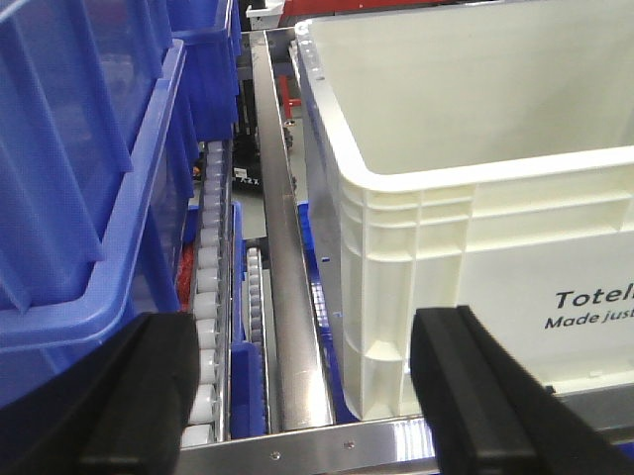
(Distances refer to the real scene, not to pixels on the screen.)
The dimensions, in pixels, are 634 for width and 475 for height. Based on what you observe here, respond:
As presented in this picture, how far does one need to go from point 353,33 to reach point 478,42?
12.9 cm

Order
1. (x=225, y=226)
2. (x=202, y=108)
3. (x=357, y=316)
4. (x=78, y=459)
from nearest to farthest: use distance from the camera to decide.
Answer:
(x=78, y=459) < (x=357, y=316) < (x=225, y=226) < (x=202, y=108)

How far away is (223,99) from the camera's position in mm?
688

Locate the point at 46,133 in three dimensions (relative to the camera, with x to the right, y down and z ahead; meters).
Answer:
(-0.120, -0.038, 0.230)

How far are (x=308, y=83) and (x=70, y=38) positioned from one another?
0.149m

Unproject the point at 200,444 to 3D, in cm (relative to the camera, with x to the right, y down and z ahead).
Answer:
(-7.2, 16.1, 34.5)

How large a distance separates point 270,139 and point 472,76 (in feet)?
0.928

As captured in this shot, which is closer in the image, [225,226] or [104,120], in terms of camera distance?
[104,120]

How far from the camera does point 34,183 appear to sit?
0.747 ft

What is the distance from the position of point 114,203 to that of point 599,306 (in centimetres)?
31.9

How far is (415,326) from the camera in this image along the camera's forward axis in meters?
0.111

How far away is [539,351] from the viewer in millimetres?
338

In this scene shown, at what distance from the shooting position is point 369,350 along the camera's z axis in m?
0.313

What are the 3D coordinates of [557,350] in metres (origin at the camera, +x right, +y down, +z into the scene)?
(0.175, 0.094, 0.340)

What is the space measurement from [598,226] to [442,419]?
0.203 metres

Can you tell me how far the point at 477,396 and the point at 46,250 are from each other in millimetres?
220

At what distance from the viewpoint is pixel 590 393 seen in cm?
36.5

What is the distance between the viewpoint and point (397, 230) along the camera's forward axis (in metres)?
0.237

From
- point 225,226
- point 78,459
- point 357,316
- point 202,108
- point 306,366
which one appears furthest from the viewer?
point 202,108

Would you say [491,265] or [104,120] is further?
[104,120]

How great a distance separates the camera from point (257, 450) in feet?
1.121

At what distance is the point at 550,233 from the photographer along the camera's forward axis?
0.815 ft

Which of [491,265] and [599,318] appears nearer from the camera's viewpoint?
[491,265]
